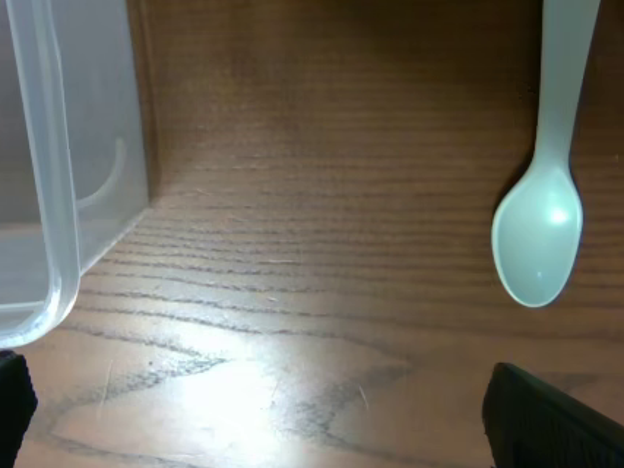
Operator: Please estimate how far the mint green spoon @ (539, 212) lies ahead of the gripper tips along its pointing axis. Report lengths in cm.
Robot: 9.8
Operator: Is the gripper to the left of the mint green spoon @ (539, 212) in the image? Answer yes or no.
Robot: yes
